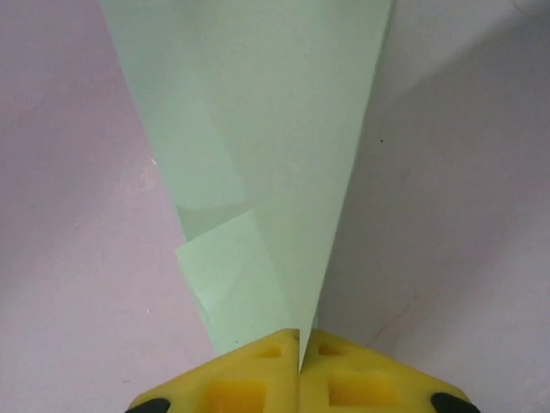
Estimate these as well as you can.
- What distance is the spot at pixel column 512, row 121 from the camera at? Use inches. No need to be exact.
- 4 in
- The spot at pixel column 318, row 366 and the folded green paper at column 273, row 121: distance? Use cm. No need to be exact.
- 7 cm
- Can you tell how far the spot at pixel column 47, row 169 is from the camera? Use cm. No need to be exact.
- 14 cm
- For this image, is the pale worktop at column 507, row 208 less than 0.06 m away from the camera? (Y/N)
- N
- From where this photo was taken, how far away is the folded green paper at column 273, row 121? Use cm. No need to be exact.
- 12 cm
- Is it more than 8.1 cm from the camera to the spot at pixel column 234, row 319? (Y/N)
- Y
